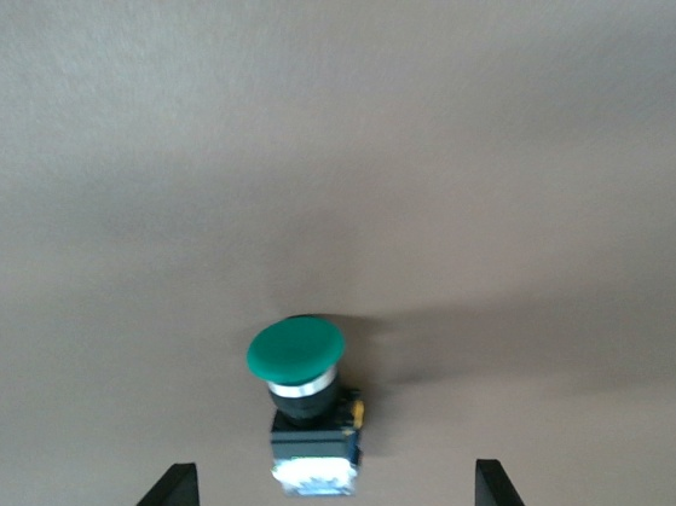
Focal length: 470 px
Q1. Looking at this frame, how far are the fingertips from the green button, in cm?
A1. The fingertips are 4.9cm from the green button.

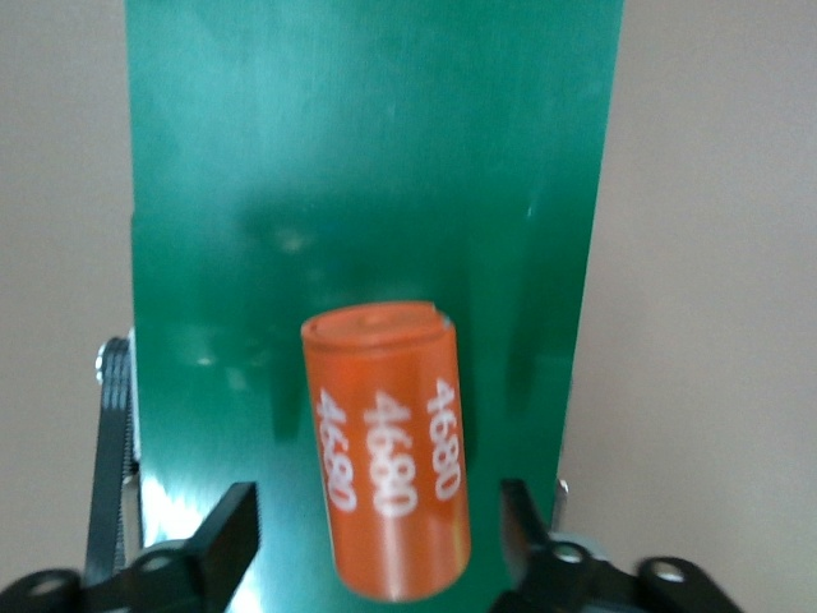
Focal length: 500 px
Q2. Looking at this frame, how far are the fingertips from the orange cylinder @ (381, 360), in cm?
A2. The fingertips are 6.2cm from the orange cylinder.

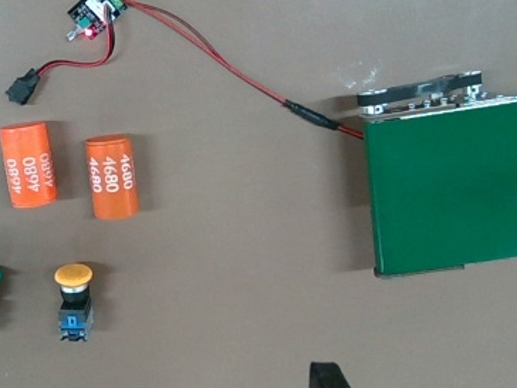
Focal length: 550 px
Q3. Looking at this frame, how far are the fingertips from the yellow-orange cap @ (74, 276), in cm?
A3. The fingertips are 43.1cm from the yellow-orange cap @ (74, 276).

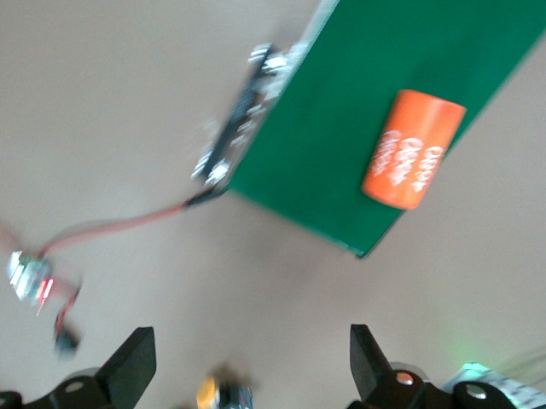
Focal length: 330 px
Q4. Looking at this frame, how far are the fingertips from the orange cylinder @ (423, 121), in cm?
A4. The fingertips are 18.8cm from the orange cylinder.

